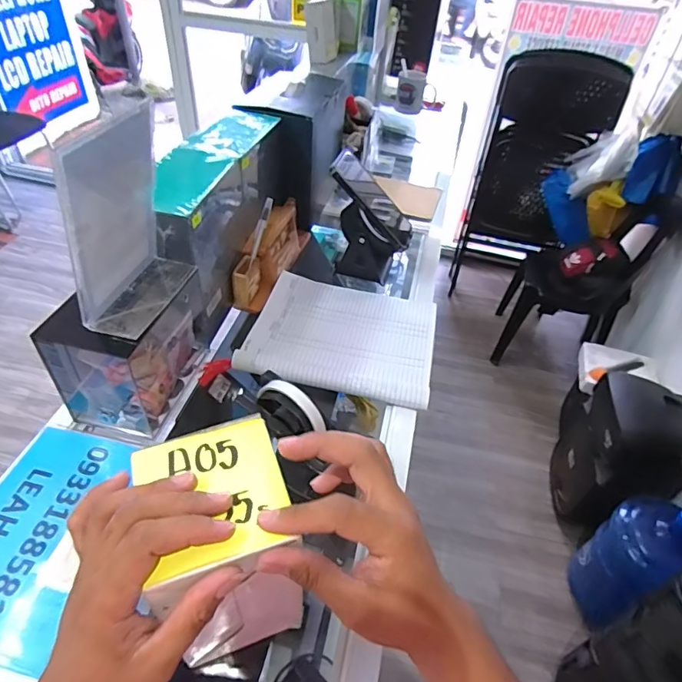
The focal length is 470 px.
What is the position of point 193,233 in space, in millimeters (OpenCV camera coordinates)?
(-162, -119, 522)

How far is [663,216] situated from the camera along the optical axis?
5.525 ft

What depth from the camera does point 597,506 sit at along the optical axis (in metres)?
1.37

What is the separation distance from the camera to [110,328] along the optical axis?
1.508 feet

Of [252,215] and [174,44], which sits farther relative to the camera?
[174,44]

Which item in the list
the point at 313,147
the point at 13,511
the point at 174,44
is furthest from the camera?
the point at 174,44

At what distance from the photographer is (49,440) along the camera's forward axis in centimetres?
50.8

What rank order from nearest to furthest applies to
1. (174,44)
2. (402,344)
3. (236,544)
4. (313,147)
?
(236,544)
(402,344)
(313,147)
(174,44)

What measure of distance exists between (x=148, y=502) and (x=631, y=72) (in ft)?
7.38

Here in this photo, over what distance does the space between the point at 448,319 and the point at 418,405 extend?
1670 mm

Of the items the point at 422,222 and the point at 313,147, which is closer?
the point at 313,147

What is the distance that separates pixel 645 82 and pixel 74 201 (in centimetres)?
258.8

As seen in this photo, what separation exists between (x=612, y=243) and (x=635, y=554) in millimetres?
1133

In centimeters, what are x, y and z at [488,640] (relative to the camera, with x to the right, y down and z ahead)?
(9.9, 20.0, 31.5)

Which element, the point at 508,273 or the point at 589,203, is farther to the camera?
the point at 508,273

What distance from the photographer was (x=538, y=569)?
147.7cm

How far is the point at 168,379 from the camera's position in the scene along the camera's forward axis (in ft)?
1.74

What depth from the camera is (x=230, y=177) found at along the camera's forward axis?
0.61 metres

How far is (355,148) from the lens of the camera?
36.60 inches

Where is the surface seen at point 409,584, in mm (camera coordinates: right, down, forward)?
(41, 147, 285)

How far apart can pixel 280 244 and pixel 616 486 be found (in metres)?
1.18

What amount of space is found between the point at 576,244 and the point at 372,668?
1.83 metres

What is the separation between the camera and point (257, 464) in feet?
1.05
